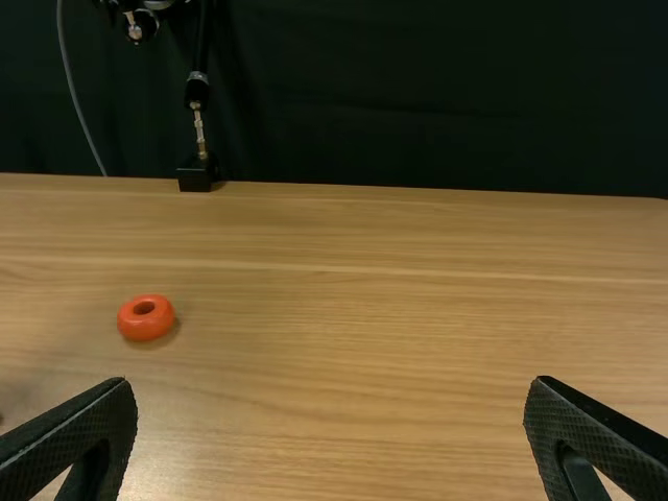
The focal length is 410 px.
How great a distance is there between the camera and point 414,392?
0.285m

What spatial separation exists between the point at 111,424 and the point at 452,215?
1.643ft

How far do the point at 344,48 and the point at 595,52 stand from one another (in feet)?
1.193

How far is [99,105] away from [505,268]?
0.683 m

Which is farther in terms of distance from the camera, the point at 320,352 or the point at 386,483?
the point at 320,352

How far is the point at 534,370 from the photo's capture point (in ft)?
1.000

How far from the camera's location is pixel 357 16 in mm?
592

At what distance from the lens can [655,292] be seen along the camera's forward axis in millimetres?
392

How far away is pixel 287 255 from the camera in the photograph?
1.443 ft

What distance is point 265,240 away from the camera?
0.466 meters

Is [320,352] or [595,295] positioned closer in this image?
[320,352]

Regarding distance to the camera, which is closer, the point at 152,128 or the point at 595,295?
the point at 595,295

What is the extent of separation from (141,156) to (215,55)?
22.5 centimetres

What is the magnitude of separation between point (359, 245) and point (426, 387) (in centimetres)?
20.3

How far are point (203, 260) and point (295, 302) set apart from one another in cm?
12.4

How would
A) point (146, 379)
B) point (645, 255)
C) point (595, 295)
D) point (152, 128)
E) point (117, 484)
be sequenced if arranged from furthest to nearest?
point (152, 128) → point (645, 255) → point (595, 295) → point (146, 379) → point (117, 484)

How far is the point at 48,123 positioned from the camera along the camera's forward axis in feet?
2.305

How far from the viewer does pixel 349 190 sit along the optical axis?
0.596 m

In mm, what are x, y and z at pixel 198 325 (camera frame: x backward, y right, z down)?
(-342, -109, 62)

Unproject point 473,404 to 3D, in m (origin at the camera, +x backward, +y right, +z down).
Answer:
(-0.277, 0.100, 0.105)

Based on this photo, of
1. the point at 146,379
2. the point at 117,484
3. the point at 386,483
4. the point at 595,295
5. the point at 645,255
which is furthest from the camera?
the point at 645,255

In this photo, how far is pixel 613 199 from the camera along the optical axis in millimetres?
590

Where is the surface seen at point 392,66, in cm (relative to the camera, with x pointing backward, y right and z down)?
(-62.0, 10.1, -28.6)
